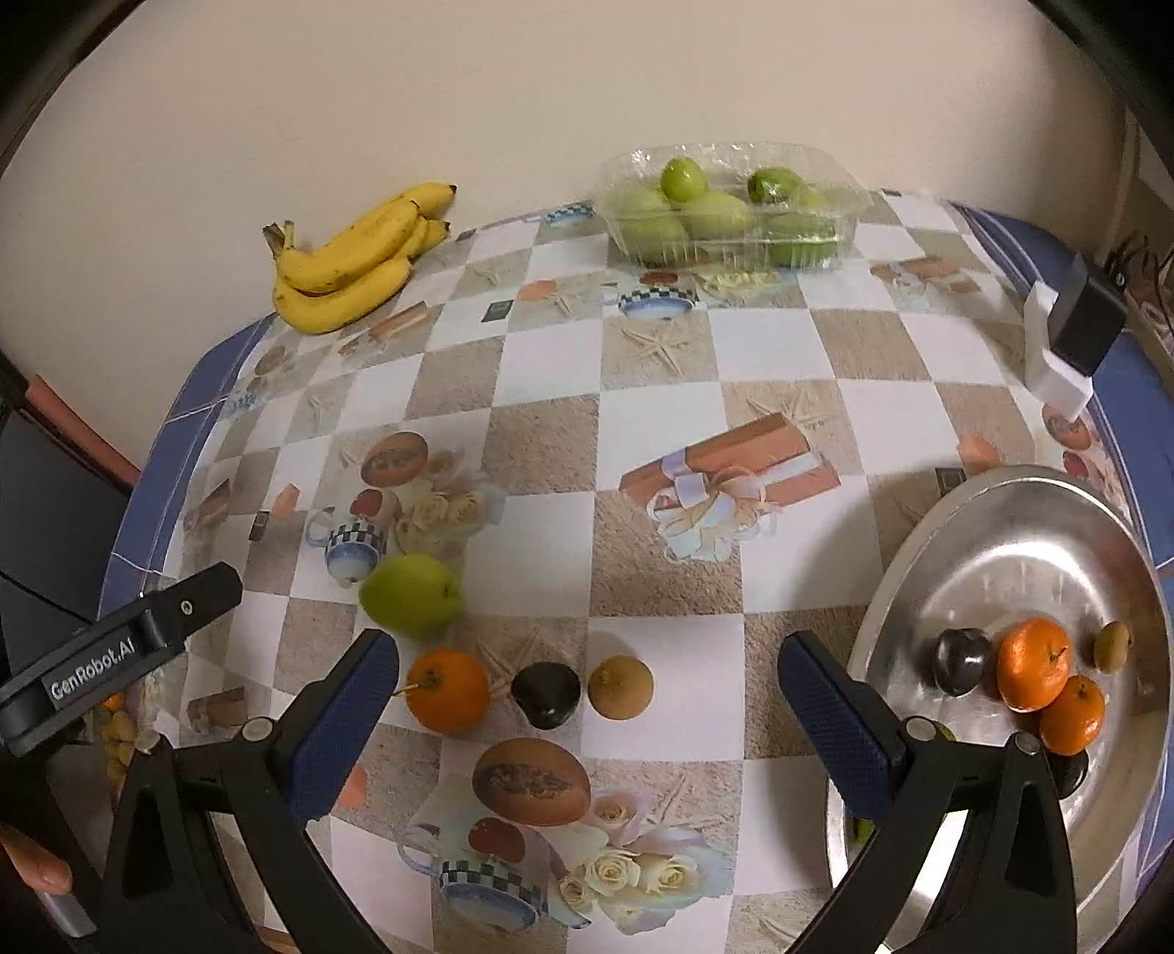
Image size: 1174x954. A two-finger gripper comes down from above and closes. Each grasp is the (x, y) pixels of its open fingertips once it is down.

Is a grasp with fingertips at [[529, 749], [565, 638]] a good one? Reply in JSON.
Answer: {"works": true}

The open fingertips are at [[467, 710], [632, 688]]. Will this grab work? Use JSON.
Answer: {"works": false, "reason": "blocked"}

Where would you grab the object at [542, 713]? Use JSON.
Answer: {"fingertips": [[546, 752], [563, 640]]}

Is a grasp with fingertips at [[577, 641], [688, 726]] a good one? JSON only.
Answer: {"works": true}

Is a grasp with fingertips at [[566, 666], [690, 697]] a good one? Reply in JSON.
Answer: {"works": false, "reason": "blocked"}

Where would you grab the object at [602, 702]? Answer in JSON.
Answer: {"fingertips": [[605, 744], [642, 633]]}

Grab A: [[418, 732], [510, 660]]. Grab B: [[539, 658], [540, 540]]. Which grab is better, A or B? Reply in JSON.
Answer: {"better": "A", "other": "misses"}

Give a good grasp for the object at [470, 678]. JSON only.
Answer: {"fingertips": [[452, 756], [467, 628]]}

